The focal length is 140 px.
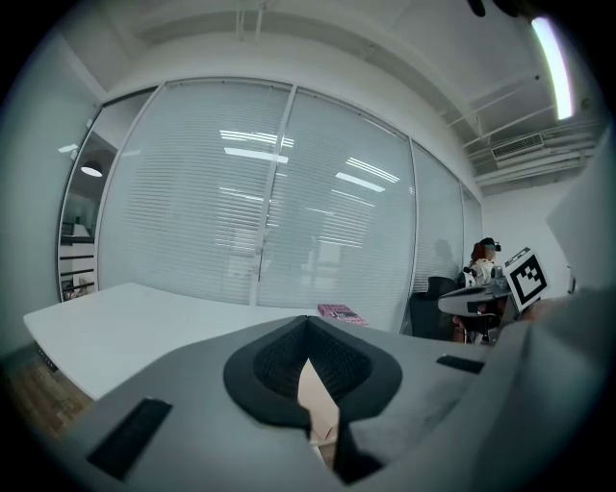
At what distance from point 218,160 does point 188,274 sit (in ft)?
2.009

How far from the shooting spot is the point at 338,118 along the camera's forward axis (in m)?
0.854

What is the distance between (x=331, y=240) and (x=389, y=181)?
66.6cm

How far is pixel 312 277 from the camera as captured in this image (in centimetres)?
77.5

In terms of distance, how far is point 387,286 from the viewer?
0.917 m

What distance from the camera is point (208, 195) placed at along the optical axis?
2.062 ft

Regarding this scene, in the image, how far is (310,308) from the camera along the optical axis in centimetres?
74.8

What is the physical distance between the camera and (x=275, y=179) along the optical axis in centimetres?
72.7

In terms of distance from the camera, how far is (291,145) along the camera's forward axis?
0.755m

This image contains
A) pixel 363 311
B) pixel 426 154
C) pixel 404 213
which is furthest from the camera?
pixel 426 154

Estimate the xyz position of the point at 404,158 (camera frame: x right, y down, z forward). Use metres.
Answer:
(0.839, -0.770, 1.021)

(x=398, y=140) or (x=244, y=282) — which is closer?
(x=244, y=282)

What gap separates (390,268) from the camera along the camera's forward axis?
924mm

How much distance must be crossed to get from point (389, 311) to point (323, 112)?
4.995 ft

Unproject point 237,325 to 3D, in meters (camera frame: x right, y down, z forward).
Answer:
(-0.266, 0.298, 0.470)

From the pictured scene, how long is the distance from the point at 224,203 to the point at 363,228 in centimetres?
79.6

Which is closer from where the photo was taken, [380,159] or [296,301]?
[296,301]
